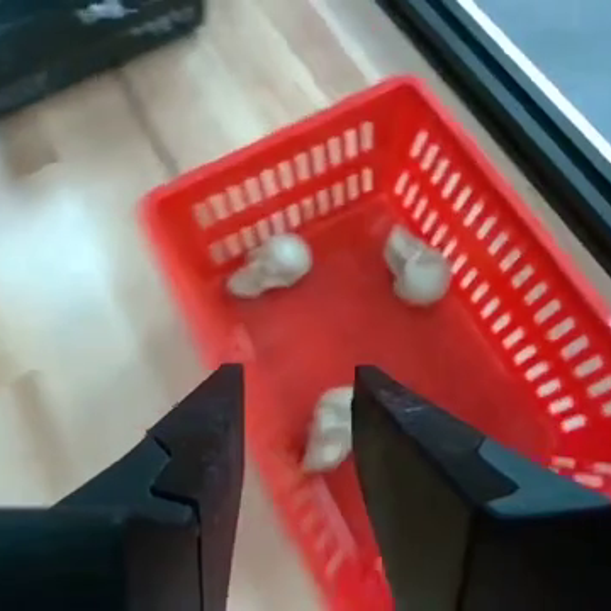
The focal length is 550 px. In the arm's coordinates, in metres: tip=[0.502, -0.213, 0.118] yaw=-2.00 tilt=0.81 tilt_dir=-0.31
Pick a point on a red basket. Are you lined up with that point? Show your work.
Red basket: pixel (518, 353)
Spot straight below the gripper: (320, 472)
Gap right in the image: about 0.075 m
Gap up in the image: about 0.041 m
Image right, in the arm's axes = (cos(yaw), sin(yaw)) = (cos(-2.00), sin(-2.00)) = (-0.416, -0.909)
Image up, in the arm's axes = (-sin(yaw), cos(yaw)) = (0.909, -0.416)
Move = gap right * image right + gap up * image up = 0.075 * (-0.416, -0.909) + 0.041 * (0.909, -0.416) = (0.006, -0.085) m
Target = tip + move = (0.502, -0.213) + (0.006, -0.085) = (0.508, -0.298) m
Distance to move = sqrt(0.006^2 + (-0.085)^2) = 0.085 m
Lined up (within 0.02 m)? 0.085 >= 0.02, so no
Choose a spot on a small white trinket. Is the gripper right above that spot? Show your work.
Small white trinket: pixel (280, 262)
Spot straight below the gripper: (320, 472)
Gap right in the image: about -0.011 m
Gap up in the image: about 0.079 m
Image right, in the arm's axes = (cos(yaw), sin(yaw)) = (cos(-2.00), sin(-2.00)) = (-0.416, -0.909)
Image up, in the arm's axes = (-sin(yaw), cos(yaw)) = (0.909, -0.416)
Move = gap right * image right + gap up * image up = -0.011 * (-0.416, -0.909) + 0.079 * (0.909, -0.416) = (0.076, -0.023) m
Target = tip + move = (0.502, -0.213) + (0.076, -0.023) = (0.578, -0.236) m
Distance to move = sqrt(0.076^2 + (-0.023)^2) = 0.079 m
Lined up (within 0.02 m)? 0.079 >= 0.02, so no
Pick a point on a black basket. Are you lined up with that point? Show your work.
Black basket: pixel (0, 51)
Spot straight below the gripper: (320, 472)
Gap right in the image: about -0.134 m
Gap up in the image: about 0.180 m
Image right, in the arm's axes = (cos(yaw), sin(yaw)) = (cos(-2.00), sin(-2.00)) = (-0.416, -0.909)
Image up, in the arm's axes = (-sin(yaw), cos(yaw)) = (0.909, -0.416)
Move = gap right * image right + gap up * image up = -0.134 * (-0.416, -0.909) + 0.180 * (0.909, -0.416) = (0.219, 0.047) m
Target = tip + move = (0.502, -0.213) + (0.219, 0.047) = (0.721, -0.166) m
Distance to move = sqrt(0.219^2 + 0.047^2) = 0.224 m
Lined up (within 0.02 m)? 0.224 >= 0.02, so no
